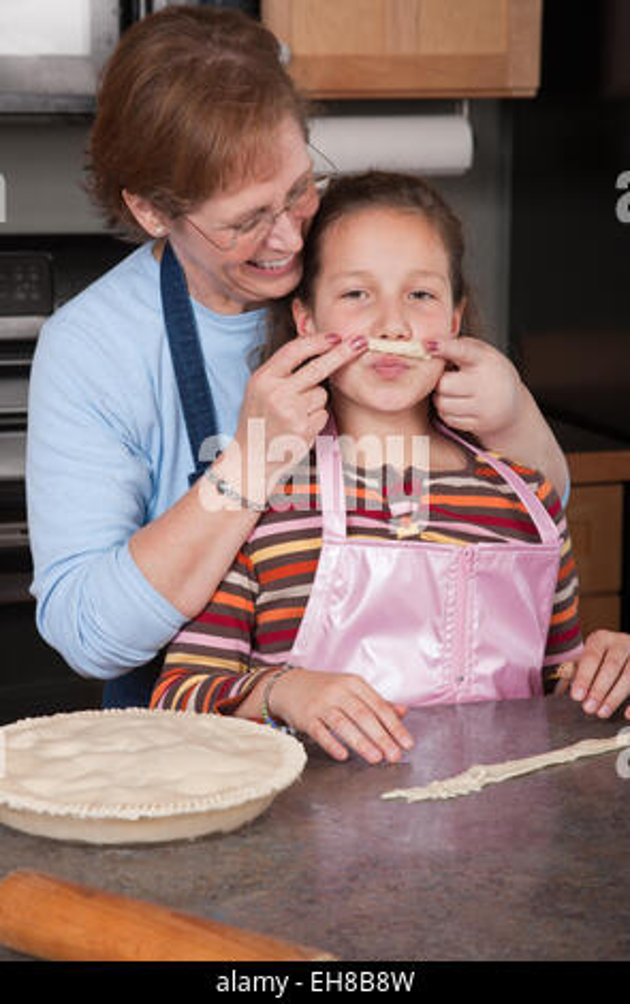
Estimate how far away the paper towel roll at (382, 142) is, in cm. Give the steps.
Edge pixels: (310, 148), (473, 145)
Real span: about 29.4 cm
Span in pixels = sqrt((473 - 310)^2 + (148 - 145)^2) = 163 px
Focal length: about 1420 px
Distance from the camera = focal length * real span / span in pixels = 1420 * 29.4 / 163 = 256.1 cm
